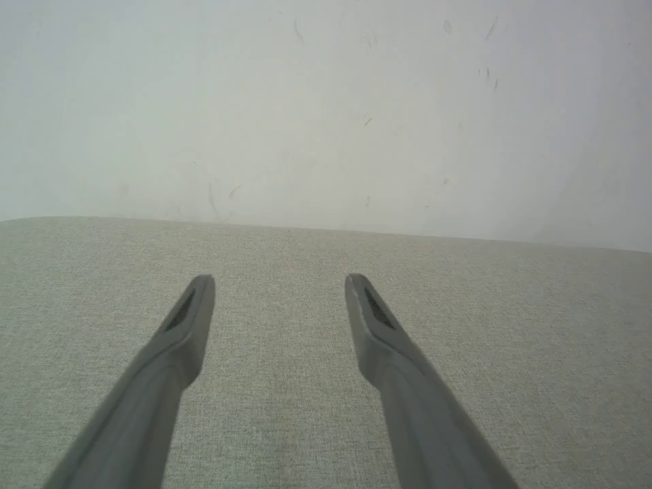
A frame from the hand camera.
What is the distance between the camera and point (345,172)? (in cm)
Roughly 55.0 cm.
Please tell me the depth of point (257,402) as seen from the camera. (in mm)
The depth is 198 mm.
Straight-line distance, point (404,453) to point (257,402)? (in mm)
They're about 156 mm apart.
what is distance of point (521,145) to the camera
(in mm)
Approximately 568 mm.
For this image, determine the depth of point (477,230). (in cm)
Depth: 65.0 cm.
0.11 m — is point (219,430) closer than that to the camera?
no
